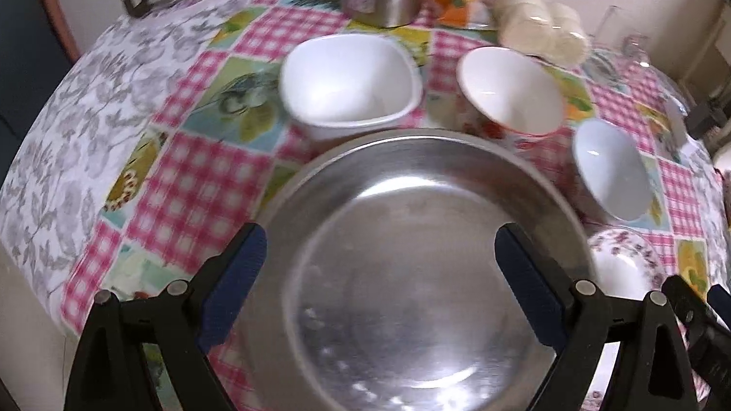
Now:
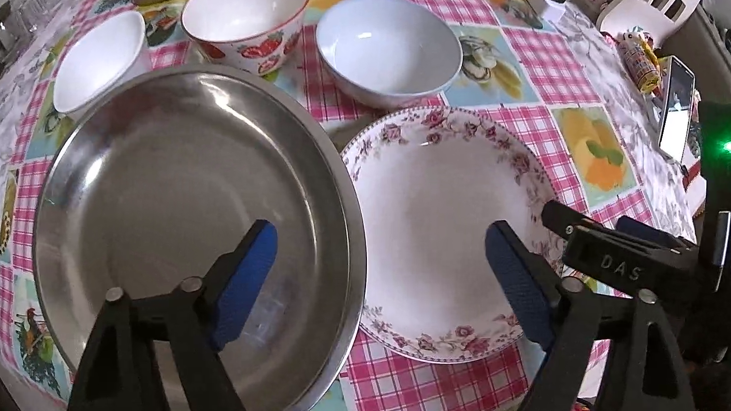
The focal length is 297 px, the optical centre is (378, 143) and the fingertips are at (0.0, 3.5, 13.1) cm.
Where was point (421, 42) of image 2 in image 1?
[622, 169]
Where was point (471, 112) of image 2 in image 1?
[641, 236]
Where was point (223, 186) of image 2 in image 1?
[498, 274]
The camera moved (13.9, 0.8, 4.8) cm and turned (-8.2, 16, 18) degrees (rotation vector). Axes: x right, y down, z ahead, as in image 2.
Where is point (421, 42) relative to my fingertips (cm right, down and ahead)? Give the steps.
Match in image 1: (622, 169)
Lens distortion: too large to triangulate
Depth ~ 25.4 cm
Right of the camera ~ 3.8 cm
Down from the camera ~ -9.1 cm
Offset = (right, down, depth) - fingertips = (3.8, -9.1, 25.4) - (0.0, 3.5, 13.1) = (3.8, -12.6, 12.3) cm
Between the fingers? no
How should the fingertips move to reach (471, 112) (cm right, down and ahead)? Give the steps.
Match in image 1: (641, 236)
Lens distortion: too large to triangulate
Depth ~ 22.4 cm
Right of the camera ~ 7.3 cm
Down from the camera ~ -2.5 cm
Offset = (right, down, depth) - fingertips = (7.3, -2.5, 22.4) - (0.0, 3.5, 13.1) = (7.3, -6.0, 9.3) cm
Between the fingers? no
